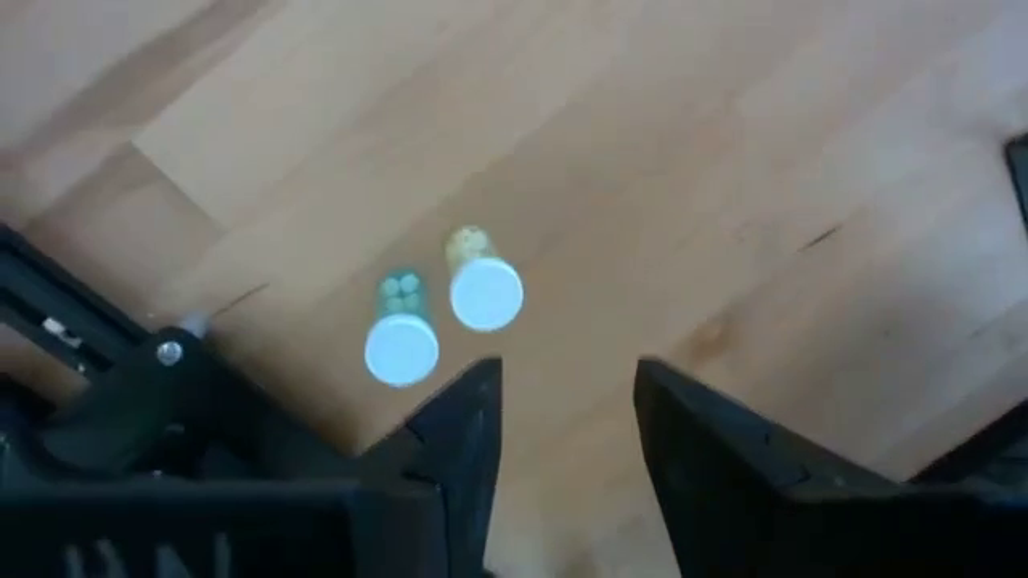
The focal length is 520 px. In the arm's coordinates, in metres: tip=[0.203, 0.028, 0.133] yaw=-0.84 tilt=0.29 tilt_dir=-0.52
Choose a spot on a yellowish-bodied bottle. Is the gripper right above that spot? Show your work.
Yellowish-bodied bottle: pixel (484, 293)
Spot straight below the gripper: (488, 295)
Gap right in the image ≈ -0.001 m
Gap up in the image ≈ 0.001 m
Image right, in the arm's axes = (cos(yaw), sin(yaw)) = (cos(-0.84), sin(-0.84)) = (0.667, -0.745)
Image up, in the arm's axes = (-sin(yaw), cos(yaw)) = (0.745, 0.667)
Move = gap right × image right + gap up × image up = -0.001 × (0.667, -0.745) + 0.001 × (0.745, 0.667) = (0.000, 0.001) m
New position = tip + move = (0.203, 0.028) + (0.000, 0.001) = (0.203, 0.029) m
Distance to move = √(0.000² + 0.001²) = 0.001 m
Lined up (within 0.02 m)? 0.001 < 0.02, so yes
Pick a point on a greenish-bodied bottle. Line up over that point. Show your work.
Greenish-bodied bottle: pixel (399, 341)
Spot straight below the gripper: (488, 295)
Gap right in the image ≈ -0.030 m
Gap up in the image ≈ -0.019 m
Image right, in the arm's axes = (cos(yaw), sin(yaw)) = (cos(-0.84), sin(-0.84)) = (0.667, -0.745)
Image up, in the arm's axes = (-sin(yaw), cos(yaw)) = (0.745, 0.667)
Move = gap right × image right + gap up × image up = -0.030 × (0.667, -0.745) + (-0.019) × (0.745, 0.667) = (-0.034, 0.010) m
New position = tip + move = (0.203, 0.028) + (-0.034, 0.010) = (0.169, 0.038) m
Distance to move = √((-0.034)² + 0.010²) = 0.035 m
Lined up already (within 0.02 m)? 0.035 ≥ 0.02, so no
